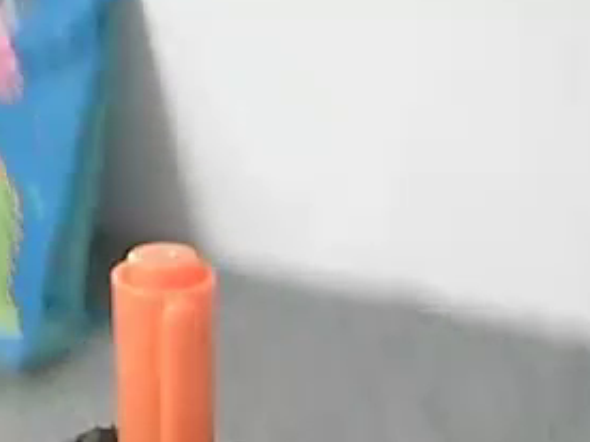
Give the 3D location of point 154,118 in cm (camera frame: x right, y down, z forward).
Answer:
(-10.2, -7.5, 70.5)

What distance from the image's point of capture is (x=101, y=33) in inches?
26.37

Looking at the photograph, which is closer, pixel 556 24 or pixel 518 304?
pixel 556 24

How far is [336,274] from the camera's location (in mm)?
667

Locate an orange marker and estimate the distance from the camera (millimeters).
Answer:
(163, 383), 107 millimeters

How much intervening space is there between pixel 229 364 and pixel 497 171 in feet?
0.656

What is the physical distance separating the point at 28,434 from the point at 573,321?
0.345 metres

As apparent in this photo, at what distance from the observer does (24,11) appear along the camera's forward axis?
2.344 ft

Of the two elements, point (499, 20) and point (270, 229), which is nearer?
point (499, 20)

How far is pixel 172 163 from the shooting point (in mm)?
714

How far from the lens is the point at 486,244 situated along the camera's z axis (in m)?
0.584

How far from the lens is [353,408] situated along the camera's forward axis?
545 mm

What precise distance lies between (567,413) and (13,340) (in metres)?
0.383

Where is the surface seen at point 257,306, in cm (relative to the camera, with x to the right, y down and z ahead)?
(-2.5, 5.8, 65.4)

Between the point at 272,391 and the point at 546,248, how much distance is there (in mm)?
179

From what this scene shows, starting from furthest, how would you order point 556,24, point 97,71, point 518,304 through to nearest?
point 97,71 > point 518,304 > point 556,24

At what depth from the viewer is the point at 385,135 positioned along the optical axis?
592mm

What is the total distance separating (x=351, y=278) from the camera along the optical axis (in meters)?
0.659
